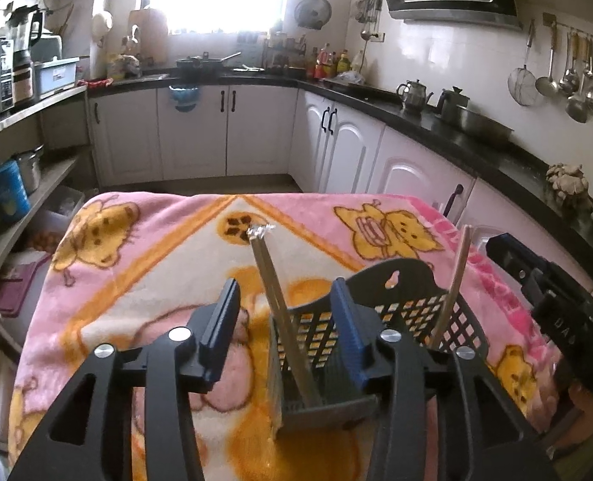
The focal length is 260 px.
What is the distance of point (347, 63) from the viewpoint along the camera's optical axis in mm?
1538

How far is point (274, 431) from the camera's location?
0.189m

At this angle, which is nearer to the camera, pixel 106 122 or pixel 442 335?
pixel 442 335

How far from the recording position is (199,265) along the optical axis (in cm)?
35.6

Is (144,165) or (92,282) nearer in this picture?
(92,282)

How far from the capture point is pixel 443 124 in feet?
2.644

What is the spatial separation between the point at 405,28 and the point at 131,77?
182.0 centimetres

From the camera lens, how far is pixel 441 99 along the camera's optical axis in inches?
34.63

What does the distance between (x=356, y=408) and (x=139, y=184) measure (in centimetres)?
170.2

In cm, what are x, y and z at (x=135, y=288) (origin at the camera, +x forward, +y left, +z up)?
(30.0, 21.5, -6.8)

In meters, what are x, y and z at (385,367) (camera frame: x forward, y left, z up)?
(0.071, -0.028, -0.040)

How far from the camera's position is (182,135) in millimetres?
1328

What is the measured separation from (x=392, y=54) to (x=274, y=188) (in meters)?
1.205

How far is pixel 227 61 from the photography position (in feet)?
4.517

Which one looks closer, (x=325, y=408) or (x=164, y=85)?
(x=325, y=408)

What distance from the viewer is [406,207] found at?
0.588m

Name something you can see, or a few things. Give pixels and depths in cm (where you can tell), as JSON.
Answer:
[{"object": "pink cartoon blanket", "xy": [136, 292], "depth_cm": 29.6}, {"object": "black perforated utensil basket", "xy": [411, 313], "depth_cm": 22.1}, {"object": "black counter", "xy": [472, 144]}]

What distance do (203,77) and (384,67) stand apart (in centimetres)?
116.4
